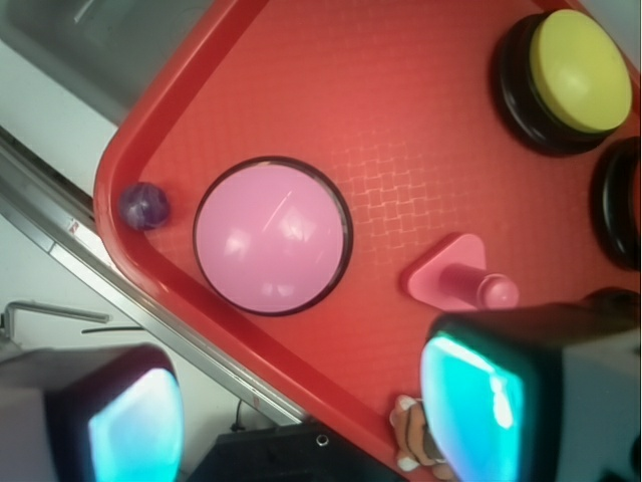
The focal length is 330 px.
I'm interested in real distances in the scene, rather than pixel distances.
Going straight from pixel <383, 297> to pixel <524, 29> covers 0.169 meters.
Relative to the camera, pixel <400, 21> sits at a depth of 0.178 meters.
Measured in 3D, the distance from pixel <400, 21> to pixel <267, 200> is 0.130 meters.
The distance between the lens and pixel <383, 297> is 0.186 meters.
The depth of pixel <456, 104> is 0.181 meters.
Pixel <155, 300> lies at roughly 0.178 meters from the camera.
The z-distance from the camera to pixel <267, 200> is 0.148 meters.
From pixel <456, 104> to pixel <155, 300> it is 0.199 meters.
